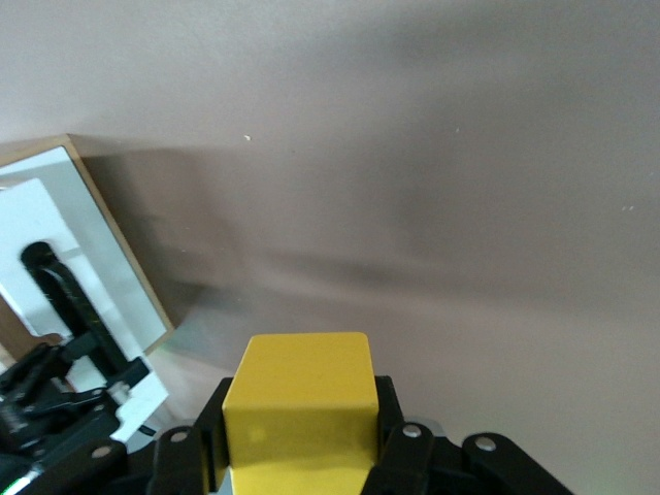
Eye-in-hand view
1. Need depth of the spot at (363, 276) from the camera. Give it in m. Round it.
0.40m.
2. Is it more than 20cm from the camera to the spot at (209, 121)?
Yes.
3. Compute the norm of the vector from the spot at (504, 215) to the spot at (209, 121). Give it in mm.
281mm.
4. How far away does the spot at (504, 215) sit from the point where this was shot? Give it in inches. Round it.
11in.
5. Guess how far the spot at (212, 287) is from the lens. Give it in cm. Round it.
55cm.
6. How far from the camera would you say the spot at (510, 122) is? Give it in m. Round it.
0.26m.
